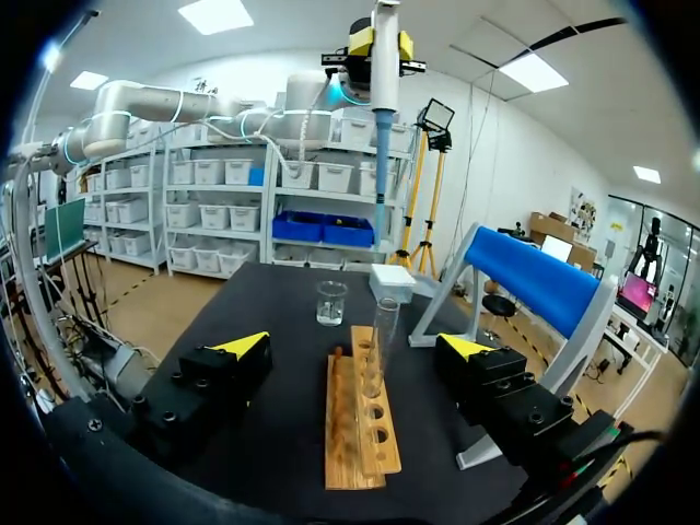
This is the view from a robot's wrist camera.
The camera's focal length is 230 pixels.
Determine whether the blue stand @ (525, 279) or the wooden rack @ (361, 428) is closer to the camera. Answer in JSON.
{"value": "wooden rack"}
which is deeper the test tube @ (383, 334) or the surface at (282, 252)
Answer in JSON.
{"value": "surface at (282, 252)"}
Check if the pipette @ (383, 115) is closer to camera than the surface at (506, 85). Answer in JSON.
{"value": true}
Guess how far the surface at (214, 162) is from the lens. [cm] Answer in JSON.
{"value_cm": 164.2}
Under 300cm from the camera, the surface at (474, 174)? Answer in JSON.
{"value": true}
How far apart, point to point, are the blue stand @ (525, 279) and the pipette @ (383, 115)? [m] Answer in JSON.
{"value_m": 0.254}
